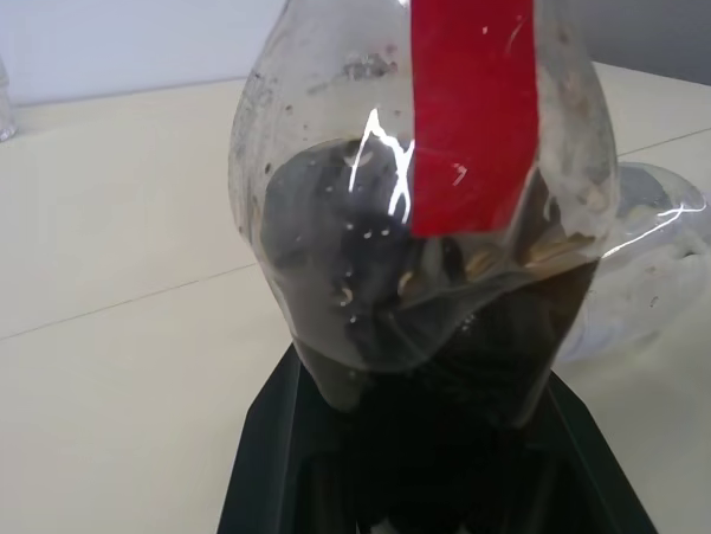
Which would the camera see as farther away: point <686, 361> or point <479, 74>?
point <686, 361>
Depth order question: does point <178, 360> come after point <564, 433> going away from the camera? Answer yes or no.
yes
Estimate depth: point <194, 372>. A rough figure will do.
18 centimetres
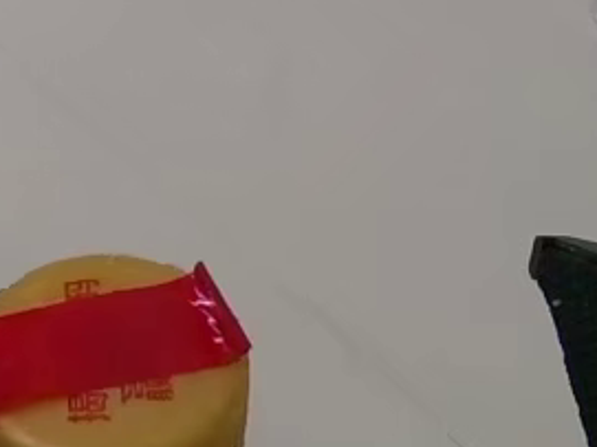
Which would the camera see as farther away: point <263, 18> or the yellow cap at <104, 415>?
point <263, 18>
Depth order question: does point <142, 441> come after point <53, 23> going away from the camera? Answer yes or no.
no
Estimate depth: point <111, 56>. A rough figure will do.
44 centimetres
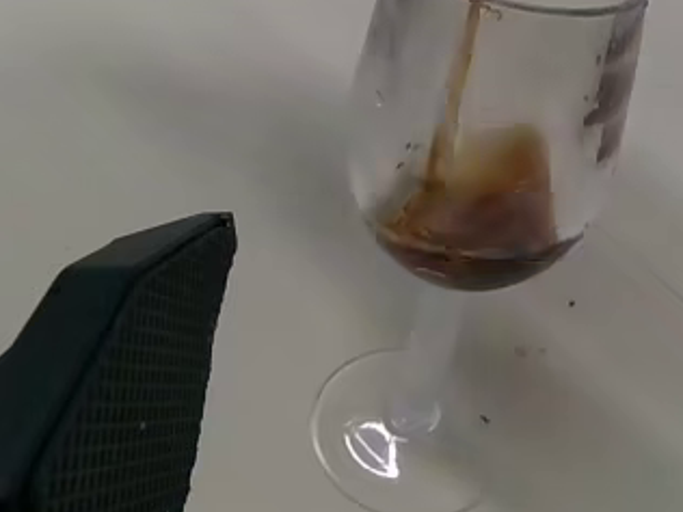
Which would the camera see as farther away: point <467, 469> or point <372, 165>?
point <467, 469>
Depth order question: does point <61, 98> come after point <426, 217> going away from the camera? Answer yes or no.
yes
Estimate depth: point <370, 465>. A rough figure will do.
29 centimetres
